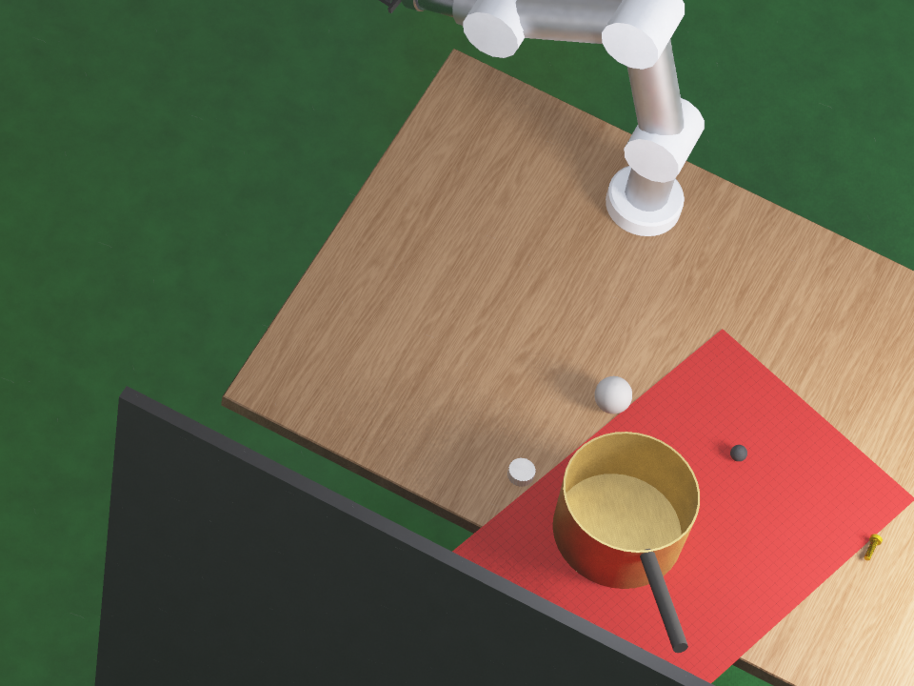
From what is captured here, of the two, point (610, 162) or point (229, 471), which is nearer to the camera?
point (229, 471)

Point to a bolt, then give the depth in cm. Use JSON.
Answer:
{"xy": [872, 546], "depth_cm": 467.8}

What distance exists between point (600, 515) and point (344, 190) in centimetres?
132.3

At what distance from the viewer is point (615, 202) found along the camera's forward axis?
4.93m

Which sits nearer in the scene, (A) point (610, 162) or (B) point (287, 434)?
(B) point (287, 434)

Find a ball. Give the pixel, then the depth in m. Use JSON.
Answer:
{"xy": [613, 394], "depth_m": 4.716}

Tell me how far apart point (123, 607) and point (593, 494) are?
709mm

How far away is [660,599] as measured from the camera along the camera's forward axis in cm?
445.1

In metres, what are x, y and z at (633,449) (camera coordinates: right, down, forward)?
(0.259, 0.156, 4.641)

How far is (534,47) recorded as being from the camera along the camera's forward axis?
19.790ft

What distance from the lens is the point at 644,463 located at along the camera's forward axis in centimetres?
466.4

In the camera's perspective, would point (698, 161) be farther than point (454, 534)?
Yes

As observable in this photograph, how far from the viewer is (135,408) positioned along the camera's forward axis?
414.8cm

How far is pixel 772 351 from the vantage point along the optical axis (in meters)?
4.86

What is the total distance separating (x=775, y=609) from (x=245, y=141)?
1661mm

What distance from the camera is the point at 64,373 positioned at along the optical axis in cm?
550.2

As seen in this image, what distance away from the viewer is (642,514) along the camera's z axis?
466.7 cm

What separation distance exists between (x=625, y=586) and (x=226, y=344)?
4.040 feet

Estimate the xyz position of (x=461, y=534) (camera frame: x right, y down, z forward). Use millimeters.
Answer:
(7, 328, 5434)
